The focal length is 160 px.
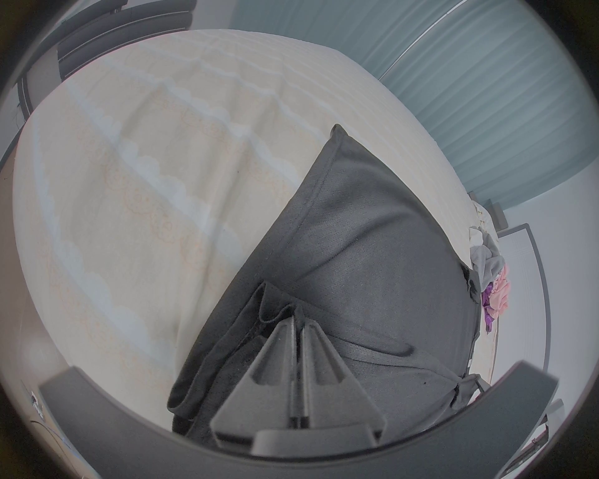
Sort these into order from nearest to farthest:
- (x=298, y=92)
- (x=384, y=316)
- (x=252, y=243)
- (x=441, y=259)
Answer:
1. (x=252, y=243)
2. (x=384, y=316)
3. (x=298, y=92)
4. (x=441, y=259)

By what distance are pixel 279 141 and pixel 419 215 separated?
21.8cm

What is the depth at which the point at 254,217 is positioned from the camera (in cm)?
10.5

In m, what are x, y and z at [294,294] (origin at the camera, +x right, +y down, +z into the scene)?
(-0.003, 0.035, 0.099)

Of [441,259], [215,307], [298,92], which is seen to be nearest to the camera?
[215,307]

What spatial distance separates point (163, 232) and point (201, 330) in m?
0.059

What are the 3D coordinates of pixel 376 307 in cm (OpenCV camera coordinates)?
(6.6, 5.8, 12.4)

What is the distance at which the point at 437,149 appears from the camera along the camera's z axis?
2.246ft

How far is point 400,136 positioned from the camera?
1.070 feet

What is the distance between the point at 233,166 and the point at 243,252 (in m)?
0.064

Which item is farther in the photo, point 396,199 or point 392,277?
point 396,199

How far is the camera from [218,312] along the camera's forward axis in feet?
0.253

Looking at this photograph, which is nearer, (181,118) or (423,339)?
(181,118)

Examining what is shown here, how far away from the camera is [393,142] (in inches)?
10.85

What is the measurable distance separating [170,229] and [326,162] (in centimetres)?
14.3

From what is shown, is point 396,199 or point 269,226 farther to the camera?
point 396,199

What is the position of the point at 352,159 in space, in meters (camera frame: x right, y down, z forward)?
(0.062, -0.092, 0.170)

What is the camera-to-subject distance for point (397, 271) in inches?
5.91

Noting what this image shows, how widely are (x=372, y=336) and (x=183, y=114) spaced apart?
25.0cm

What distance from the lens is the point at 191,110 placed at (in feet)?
0.341

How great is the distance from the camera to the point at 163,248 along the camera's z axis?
74mm

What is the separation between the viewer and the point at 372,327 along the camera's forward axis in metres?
0.116
